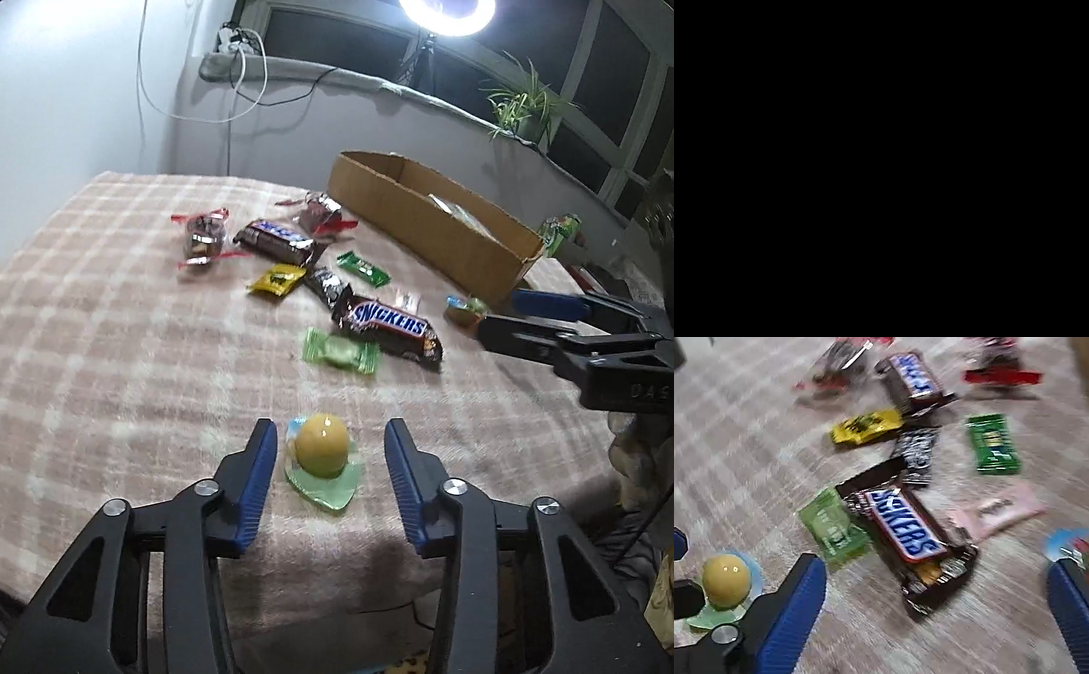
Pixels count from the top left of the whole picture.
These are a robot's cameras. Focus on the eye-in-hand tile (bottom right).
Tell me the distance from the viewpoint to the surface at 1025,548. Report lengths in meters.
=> 0.17 m
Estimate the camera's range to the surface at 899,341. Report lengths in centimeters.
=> 30 cm
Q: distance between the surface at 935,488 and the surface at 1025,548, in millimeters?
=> 61 mm
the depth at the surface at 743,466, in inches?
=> 9 in
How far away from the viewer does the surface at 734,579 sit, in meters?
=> 0.17 m
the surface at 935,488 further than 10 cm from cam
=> Yes
